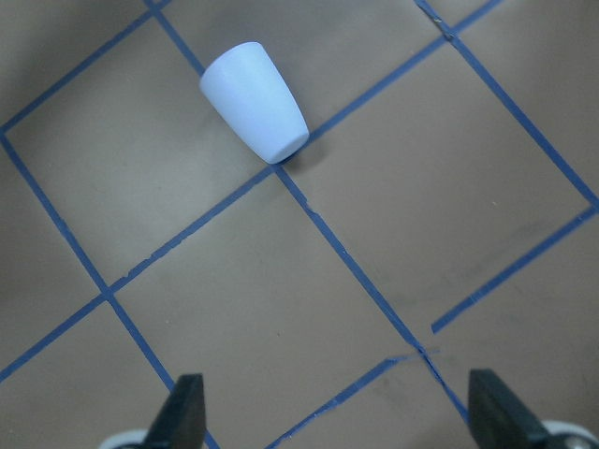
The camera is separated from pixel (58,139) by 509mm.
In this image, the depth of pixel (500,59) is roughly 465mm.
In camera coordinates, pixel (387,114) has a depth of 473mm.
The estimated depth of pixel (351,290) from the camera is 465mm.
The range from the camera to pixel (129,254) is 492mm.
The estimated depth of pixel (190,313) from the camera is 480mm.
